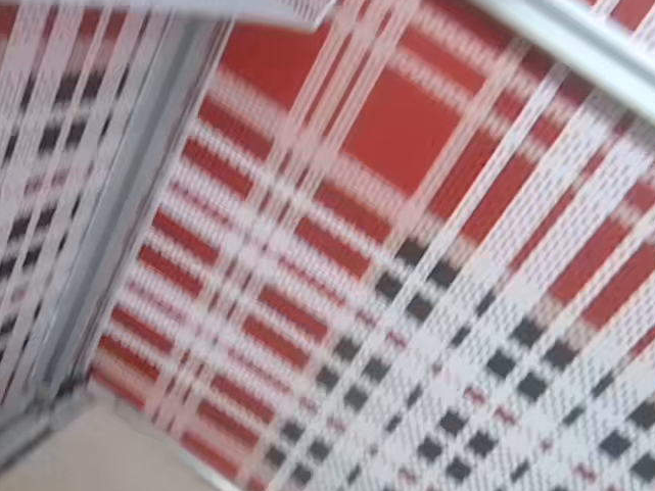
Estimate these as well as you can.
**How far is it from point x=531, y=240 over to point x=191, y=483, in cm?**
The distance is about 34.2 cm.

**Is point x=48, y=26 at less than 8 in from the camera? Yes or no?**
no

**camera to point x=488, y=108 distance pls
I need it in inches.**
Roughly 20.6 in.

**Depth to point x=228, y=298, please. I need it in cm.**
Somewhere near 61.9 cm.

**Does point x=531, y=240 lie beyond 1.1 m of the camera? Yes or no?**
no

